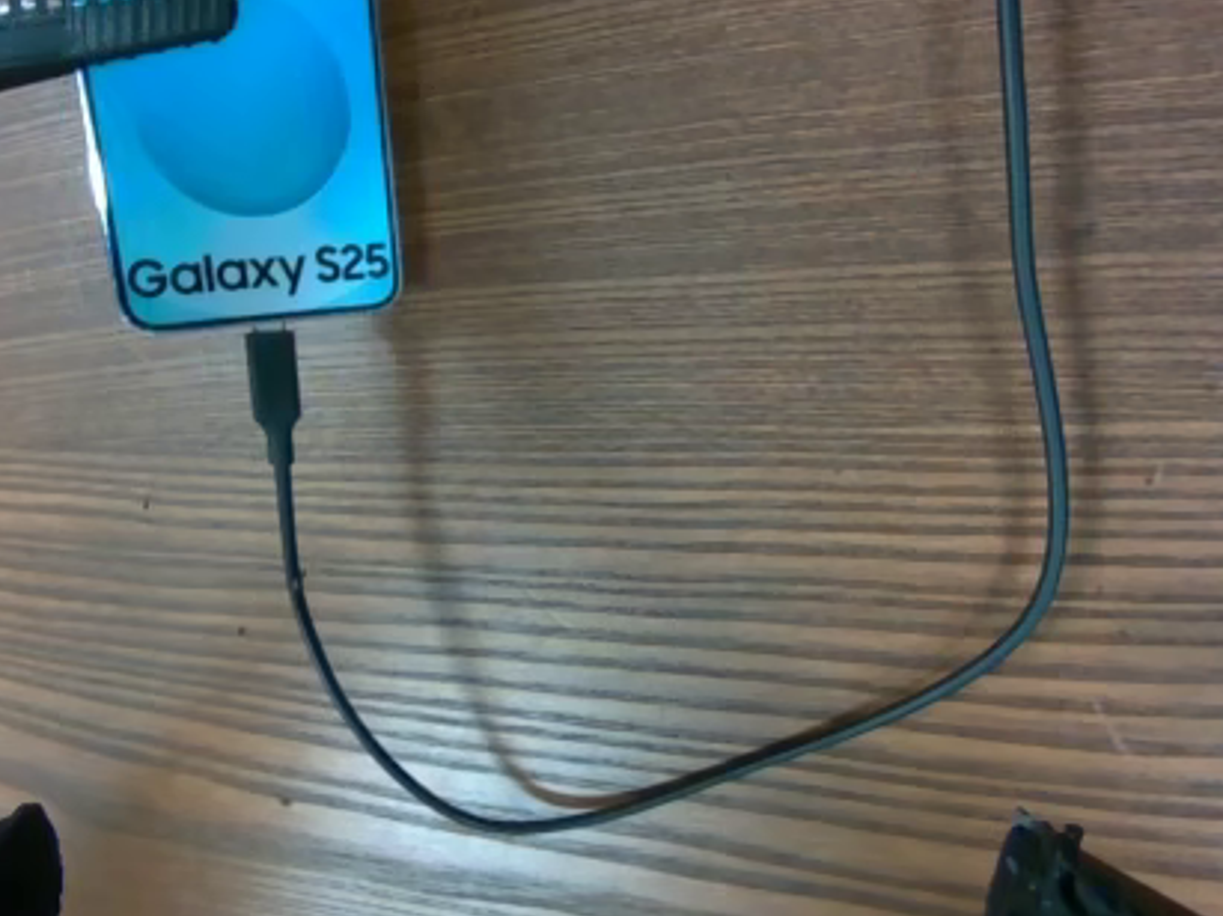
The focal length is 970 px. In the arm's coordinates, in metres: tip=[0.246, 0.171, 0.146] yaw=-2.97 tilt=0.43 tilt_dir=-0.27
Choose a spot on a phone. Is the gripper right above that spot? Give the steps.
Phone: at (242, 120)
Where the gripper would land: (775, 509)
Error right in the image ≈ -0.127 m
Error up in the image ≈ 0.092 m
Image right, in the arm's axes = (cos(yaw), sin(yaw)) = (cos(-2.97), sin(-2.97)) = (-0.985, -0.171)
Image up, in the arm's axes = (-sin(yaw), cos(yaw)) = (0.171, -0.985)
Move = error right * image right + error up * image up = -0.127 * (-0.985, -0.171) + 0.092 * (0.171, -0.985) = (0.141, -0.069) m
Goal = tip + move = (0.246, 0.171) + (0.141, -0.069) = (0.387, 0.102) m
Distance to move = sqrt(0.141^2 + (-0.069)^2) = 0.157 m
Lined up (within 0.02 m)? 0.157 >= 0.02, so no
